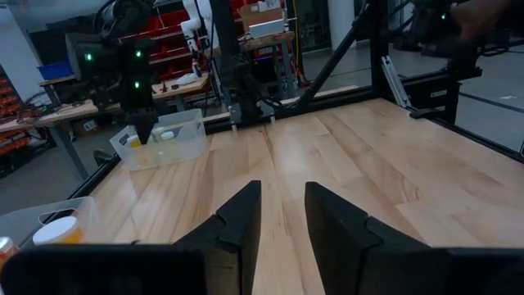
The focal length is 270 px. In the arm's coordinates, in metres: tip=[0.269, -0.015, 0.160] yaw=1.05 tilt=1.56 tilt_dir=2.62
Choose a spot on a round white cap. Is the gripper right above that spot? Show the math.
Round white cap: pixel (55, 230)
Where the gripper would land: below the image
Gap right in the image ≈ -0.278 m
Gap up in the image ≈ 0.160 m
Image right, in the arm's axes = (cos(yaw), sin(yaw)) = (cos(1.05), sin(1.05)) = (0.498, 0.867)
Image up, in the arm's axes = (-sin(yaw), cos(yaw)) = (-0.867, 0.498)
Move = gap right · image right + gap up · image up = -0.278 · (0.498, 0.867) + 0.160 · (-0.867, 0.498) = (-0.277, -0.161) m
Target = tip + move = (0.269, -0.015) + (-0.277, -0.161) = (-0.008, -0.176) m
Distance to move = √((-0.277)² + (-0.161)²) = 0.320 m
Lined up (within 0.02 m)? 0.320 ≥ 0.02, so no
